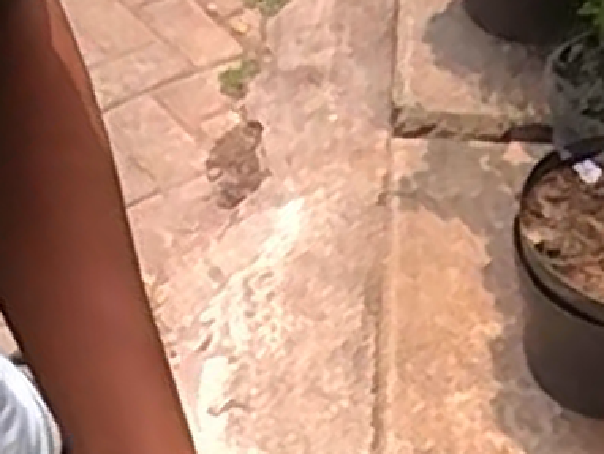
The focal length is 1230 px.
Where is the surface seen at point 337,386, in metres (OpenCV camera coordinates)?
(0.044, 0.197, 1.518)

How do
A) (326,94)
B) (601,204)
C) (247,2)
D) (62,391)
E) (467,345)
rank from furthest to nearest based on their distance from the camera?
(247,2) → (326,94) → (467,345) → (601,204) → (62,391)

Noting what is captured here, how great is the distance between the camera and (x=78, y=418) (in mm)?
412

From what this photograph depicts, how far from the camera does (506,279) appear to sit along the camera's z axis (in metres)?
1.582

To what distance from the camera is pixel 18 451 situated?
643 mm

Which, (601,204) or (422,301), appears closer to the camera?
(601,204)

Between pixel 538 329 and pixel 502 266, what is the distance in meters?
0.095

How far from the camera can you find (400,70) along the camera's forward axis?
191.6 centimetres

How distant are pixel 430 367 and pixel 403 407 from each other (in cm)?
6.6

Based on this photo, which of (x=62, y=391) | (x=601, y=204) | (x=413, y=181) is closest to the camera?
(x=62, y=391)

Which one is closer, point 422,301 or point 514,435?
point 514,435

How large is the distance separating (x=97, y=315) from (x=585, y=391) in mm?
1218

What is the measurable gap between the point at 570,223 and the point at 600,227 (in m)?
0.033

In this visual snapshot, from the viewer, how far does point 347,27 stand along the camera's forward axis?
2.080m

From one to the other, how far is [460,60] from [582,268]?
0.687m

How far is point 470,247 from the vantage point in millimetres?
1634

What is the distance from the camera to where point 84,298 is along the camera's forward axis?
16.31 inches

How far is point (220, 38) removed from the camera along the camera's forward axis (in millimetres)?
2207

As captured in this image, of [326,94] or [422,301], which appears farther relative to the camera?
[326,94]

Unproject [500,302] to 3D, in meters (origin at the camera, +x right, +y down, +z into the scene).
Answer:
(0.254, 0.097, 1.565)

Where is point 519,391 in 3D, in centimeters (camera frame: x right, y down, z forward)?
(26.2, 19.8, 146.9)

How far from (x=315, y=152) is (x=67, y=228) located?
1.462 metres

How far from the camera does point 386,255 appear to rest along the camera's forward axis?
1.649 metres
